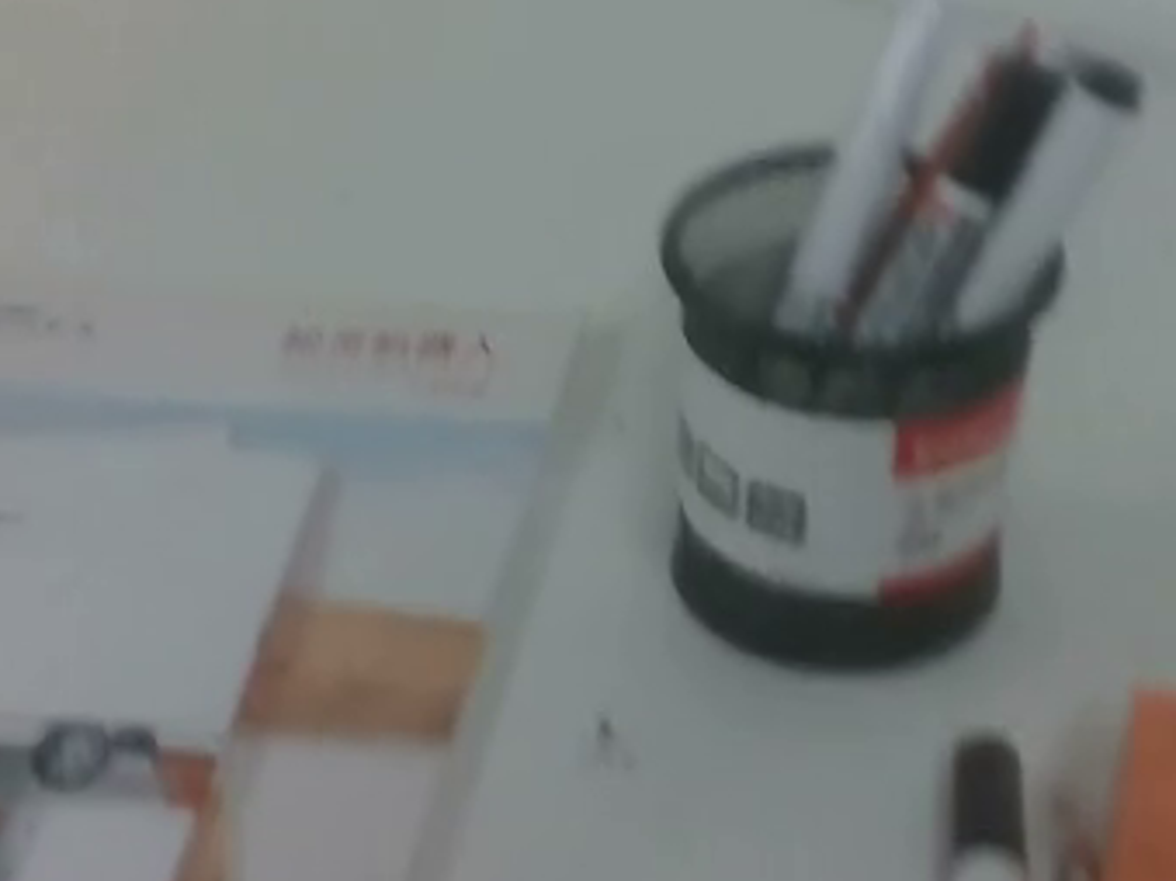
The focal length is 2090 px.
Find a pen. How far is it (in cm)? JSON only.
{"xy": [868, 161], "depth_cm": 45.5}
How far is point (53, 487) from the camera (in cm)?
56.7
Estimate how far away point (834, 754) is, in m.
0.487
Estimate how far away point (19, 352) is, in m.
0.623
